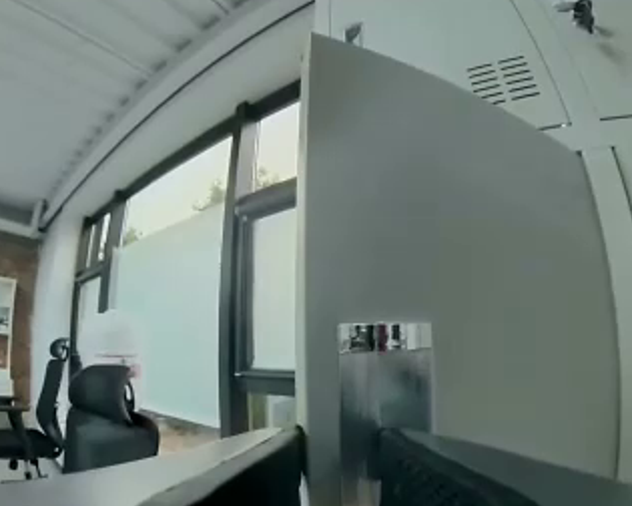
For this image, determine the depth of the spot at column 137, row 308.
The spot at column 137, row 308 sits 2.09 m from the camera.
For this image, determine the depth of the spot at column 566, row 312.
The spot at column 566, row 312 sits 0.14 m from the camera.
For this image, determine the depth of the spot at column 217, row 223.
The spot at column 217, row 223 sits 1.74 m from the camera.
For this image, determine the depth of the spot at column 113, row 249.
The spot at column 113, row 249 sits 2.52 m from the camera.
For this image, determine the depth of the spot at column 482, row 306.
The spot at column 482, row 306 sits 0.12 m from the camera.
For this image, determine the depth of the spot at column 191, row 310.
The spot at column 191, row 310 sits 1.70 m from the camera.
